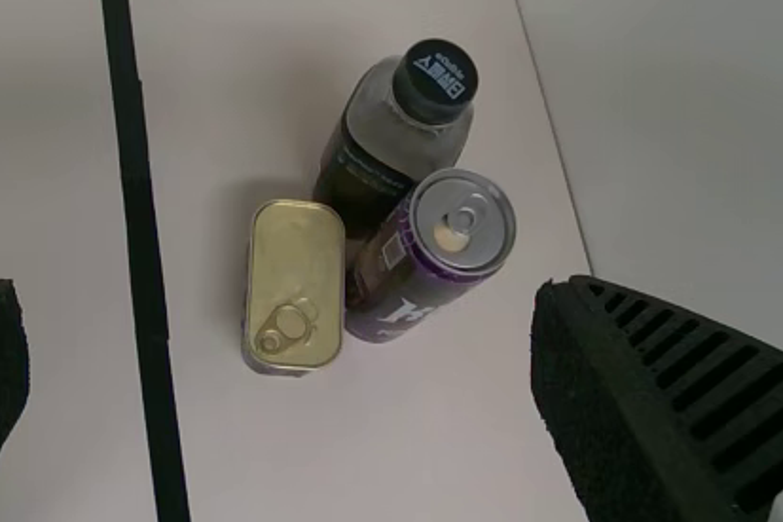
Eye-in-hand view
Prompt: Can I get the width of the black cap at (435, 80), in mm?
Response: approx. 37 mm

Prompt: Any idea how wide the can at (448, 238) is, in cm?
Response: approx. 5.1 cm

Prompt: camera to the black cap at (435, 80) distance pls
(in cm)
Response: approx. 35.9 cm

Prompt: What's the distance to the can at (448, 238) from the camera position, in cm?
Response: approx. 35.2 cm

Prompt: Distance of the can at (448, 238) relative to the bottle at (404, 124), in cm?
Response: approx. 6.7 cm

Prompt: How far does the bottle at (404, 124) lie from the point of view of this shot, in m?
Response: approx. 0.379 m

